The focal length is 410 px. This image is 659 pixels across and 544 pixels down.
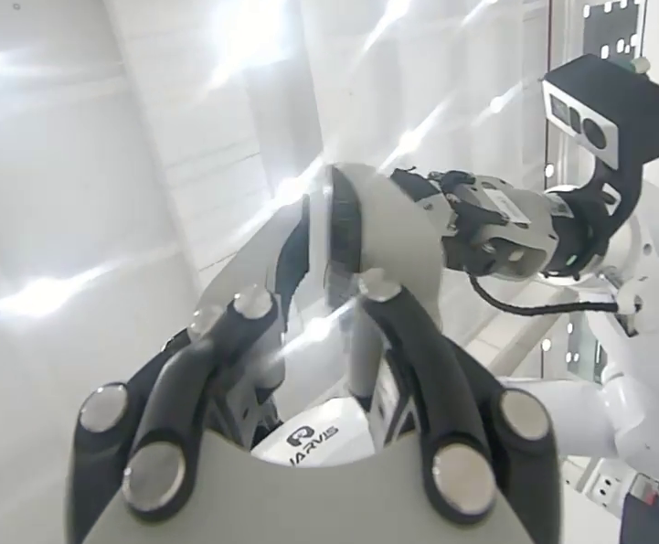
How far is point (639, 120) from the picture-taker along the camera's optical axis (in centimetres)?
22.6

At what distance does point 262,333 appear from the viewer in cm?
9.3

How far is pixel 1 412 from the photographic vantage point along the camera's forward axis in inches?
102.03

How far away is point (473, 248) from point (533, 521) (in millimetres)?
208

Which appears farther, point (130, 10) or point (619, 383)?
point (130, 10)

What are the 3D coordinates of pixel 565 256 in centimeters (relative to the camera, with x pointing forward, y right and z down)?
(30.3, 17.0, -1.5)

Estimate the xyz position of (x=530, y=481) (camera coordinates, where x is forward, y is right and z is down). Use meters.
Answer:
(0.075, 0.032, 0.032)

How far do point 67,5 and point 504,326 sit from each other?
6.07 metres

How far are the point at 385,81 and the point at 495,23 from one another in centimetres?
196.5

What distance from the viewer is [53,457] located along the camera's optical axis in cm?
286.5

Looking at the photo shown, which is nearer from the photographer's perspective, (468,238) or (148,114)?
(468,238)

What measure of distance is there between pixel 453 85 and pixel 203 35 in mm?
2930

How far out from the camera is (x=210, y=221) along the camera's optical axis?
2924 mm

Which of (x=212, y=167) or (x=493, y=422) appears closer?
(x=493, y=422)

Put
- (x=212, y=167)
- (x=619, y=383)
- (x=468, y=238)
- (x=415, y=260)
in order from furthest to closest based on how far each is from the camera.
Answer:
(x=212, y=167) → (x=619, y=383) → (x=468, y=238) → (x=415, y=260)

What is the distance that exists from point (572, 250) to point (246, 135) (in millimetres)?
2899

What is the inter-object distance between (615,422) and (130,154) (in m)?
2.76

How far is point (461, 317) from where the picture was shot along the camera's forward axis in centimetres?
565.6

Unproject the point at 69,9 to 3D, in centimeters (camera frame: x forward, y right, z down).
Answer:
(204.4, -151.3, -151.8)

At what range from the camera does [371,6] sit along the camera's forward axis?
326.6cm

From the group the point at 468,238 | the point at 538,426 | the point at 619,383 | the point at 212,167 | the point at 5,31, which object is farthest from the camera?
the point at 212,167

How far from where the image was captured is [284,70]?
118.59 inches

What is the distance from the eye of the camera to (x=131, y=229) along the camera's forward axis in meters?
2.72
